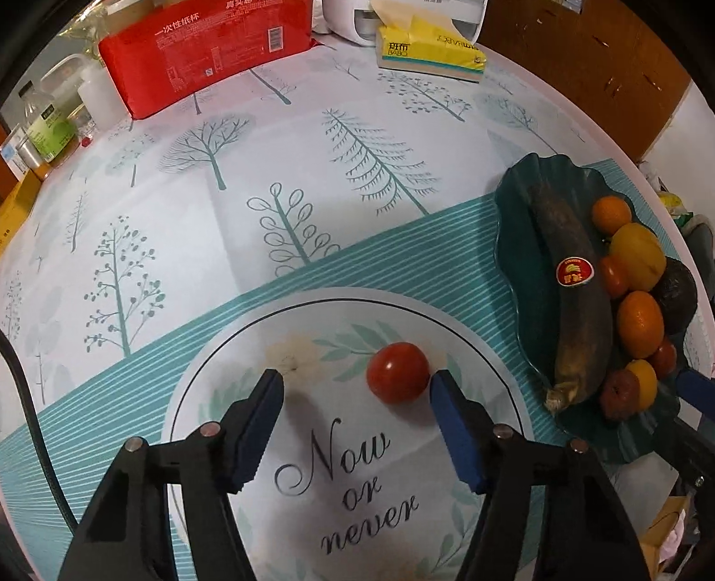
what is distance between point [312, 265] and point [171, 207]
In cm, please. I'd say 12.6 cm.
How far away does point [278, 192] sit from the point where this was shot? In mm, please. 174 mm or so.
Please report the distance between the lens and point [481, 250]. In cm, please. Looks like 16.1 cm.
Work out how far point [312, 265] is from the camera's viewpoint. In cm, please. About 15.2 cm.
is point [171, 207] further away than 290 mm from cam no
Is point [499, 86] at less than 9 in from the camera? no
